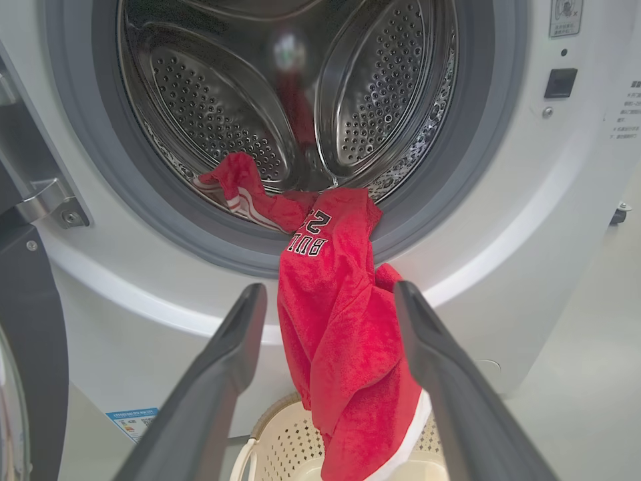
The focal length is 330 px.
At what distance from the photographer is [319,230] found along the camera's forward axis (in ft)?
1.02

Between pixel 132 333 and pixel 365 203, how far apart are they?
0.29 meters

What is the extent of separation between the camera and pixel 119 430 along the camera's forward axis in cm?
44.0

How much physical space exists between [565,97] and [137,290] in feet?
1.36

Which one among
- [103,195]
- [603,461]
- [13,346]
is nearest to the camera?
[13,346]

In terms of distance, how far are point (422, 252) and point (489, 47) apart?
18.4 centimetres

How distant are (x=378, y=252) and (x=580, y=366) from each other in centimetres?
60.6

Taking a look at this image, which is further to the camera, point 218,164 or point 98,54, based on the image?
point 218,164

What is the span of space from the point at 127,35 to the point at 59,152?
10.3 cm

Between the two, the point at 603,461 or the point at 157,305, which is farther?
the point at 603,461

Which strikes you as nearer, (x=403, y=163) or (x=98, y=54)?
(x=98, y=54)

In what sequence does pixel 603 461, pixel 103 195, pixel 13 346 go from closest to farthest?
pixel 13 346, pixel 103 195, pixel 603 461

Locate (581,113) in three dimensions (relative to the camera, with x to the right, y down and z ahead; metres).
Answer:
(0.206, -0.101, 0.252)

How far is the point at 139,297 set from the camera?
33.3 cm

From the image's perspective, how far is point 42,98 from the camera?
0.22 metres

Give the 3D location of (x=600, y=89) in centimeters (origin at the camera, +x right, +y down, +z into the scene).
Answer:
(21.2, -11.5, 24.0)

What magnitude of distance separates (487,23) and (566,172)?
14.3cm

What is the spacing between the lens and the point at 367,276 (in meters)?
0.29

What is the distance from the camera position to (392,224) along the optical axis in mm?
322

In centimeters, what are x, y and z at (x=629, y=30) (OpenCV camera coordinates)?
(21.7, -14.8, 21.8)

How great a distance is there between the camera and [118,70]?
237mm

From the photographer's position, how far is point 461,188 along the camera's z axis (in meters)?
0.29

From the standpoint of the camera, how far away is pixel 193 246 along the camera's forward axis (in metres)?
0.32
